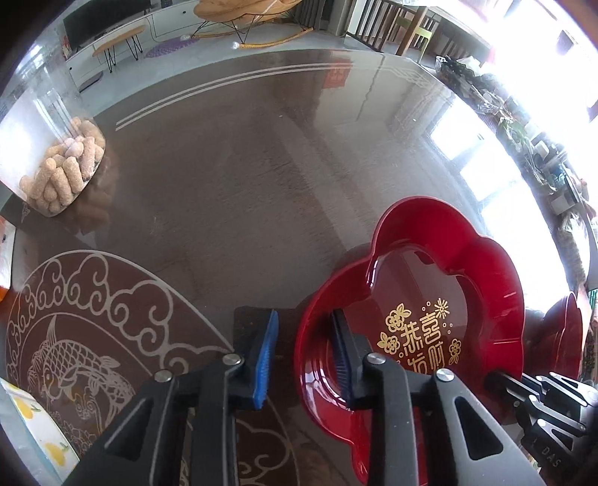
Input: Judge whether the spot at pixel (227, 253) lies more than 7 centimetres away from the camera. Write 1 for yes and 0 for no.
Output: 1
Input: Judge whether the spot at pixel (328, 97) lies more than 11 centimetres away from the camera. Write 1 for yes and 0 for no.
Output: 1
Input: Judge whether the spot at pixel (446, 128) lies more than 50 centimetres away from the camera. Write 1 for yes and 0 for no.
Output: 0
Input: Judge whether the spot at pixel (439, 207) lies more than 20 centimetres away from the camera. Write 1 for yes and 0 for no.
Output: 0
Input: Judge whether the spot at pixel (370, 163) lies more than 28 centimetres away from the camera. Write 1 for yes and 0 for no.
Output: 0
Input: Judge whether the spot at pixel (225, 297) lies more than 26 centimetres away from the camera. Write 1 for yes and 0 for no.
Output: 0
